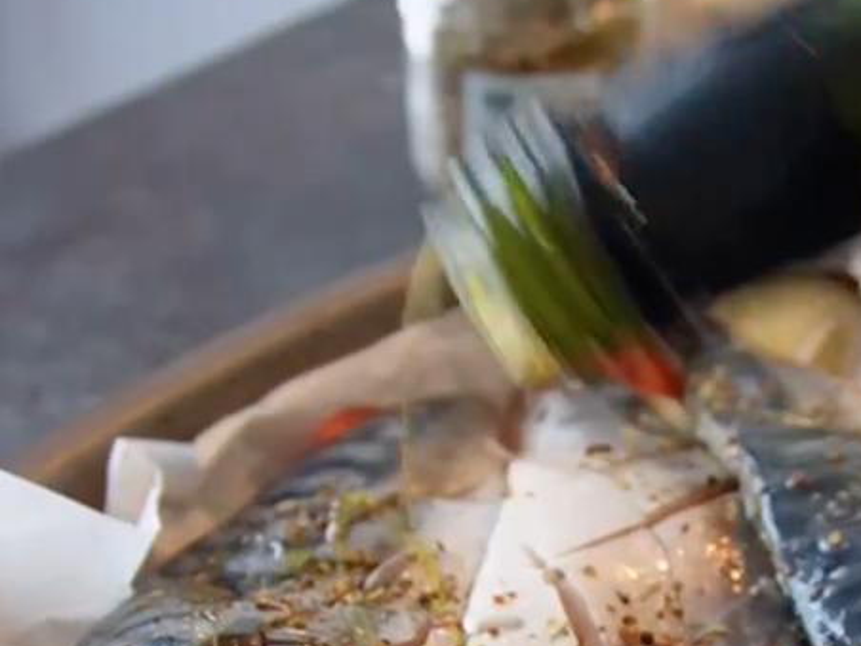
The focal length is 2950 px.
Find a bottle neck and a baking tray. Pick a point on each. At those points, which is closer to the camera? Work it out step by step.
Bottle neck: at (764, 149), depth ≈ 54.1 cm
Baking tray: at (220, 380), depth ≈ 65.6 cm
Depths: 54.1 < 65.6
Closer to the camera: bottle neck
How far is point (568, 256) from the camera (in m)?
0.552
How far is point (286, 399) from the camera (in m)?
0.652
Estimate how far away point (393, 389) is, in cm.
66.6
